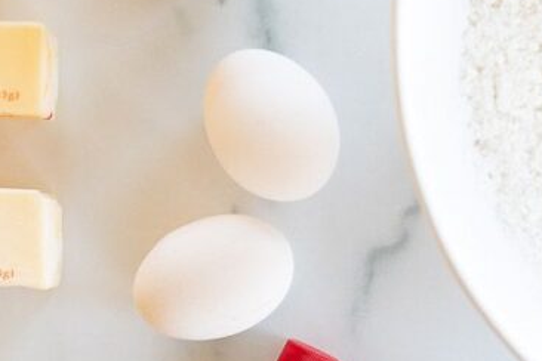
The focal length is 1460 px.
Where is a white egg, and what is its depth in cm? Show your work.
Position in the image: (215, 278)
Edge pixels: (138, 305), (292, 250)
Size in the image = sqrt((292 - 138)^2 + (305 - 250)^2) = 164 px
Physical size ≈ 5.4 cm
Depth = focal length * physical size / size in the image = 1460 * 5.4 / 164 = 48.1 cm
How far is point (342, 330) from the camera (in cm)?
52.5
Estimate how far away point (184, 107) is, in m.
0.524
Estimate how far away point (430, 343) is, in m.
0.525
